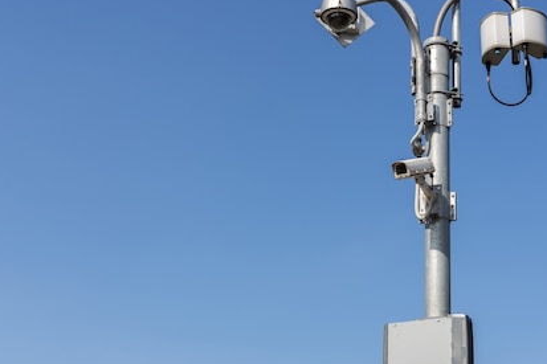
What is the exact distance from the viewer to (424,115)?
32.5 ft

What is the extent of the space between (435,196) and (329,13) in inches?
79.5

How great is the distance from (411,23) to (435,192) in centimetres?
179

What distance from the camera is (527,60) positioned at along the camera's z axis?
10.1 m

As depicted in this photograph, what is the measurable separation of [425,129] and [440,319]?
1882mm

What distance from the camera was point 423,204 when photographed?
31.6 feet

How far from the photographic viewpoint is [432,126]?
32.6 ft

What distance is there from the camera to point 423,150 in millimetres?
9869

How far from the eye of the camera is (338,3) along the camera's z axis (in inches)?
392

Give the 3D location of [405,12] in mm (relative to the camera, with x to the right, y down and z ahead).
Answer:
(1274, -1630, 10278)

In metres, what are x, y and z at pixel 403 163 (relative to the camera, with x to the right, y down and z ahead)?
(1.11, -0.16, 9.17)

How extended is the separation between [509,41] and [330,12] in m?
1.69

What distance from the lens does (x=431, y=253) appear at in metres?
9.49

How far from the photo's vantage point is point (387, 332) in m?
9.42

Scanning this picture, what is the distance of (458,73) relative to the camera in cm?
1021

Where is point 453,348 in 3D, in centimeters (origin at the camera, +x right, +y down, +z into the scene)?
(151, 140, 892)

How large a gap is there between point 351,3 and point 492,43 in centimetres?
137

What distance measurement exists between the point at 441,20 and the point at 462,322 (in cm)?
302
